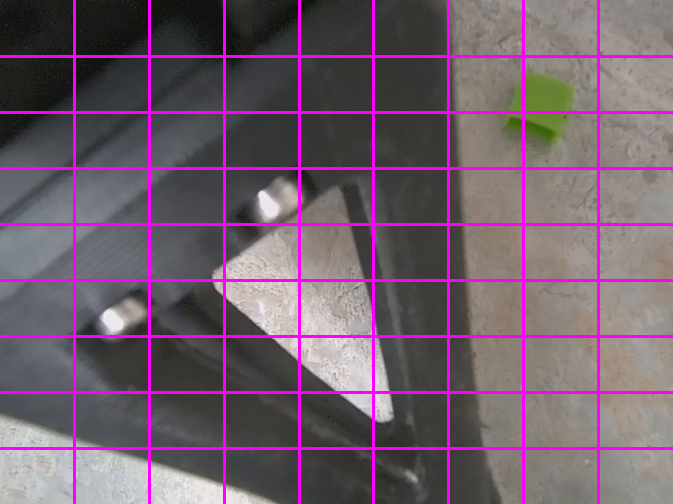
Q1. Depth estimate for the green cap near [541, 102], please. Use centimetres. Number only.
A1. 15.9

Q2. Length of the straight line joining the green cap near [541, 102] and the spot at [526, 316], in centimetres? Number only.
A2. 6.7

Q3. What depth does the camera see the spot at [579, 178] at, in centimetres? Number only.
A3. 16.1

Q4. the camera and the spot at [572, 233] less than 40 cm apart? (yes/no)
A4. Yes

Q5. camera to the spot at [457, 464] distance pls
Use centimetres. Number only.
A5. 7.5

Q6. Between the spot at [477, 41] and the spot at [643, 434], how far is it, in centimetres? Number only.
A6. 13.7

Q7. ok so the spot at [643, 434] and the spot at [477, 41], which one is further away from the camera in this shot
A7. spot at [477, 41]

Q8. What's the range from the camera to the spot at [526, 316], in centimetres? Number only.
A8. 15.4

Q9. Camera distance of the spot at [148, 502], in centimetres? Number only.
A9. 15.9

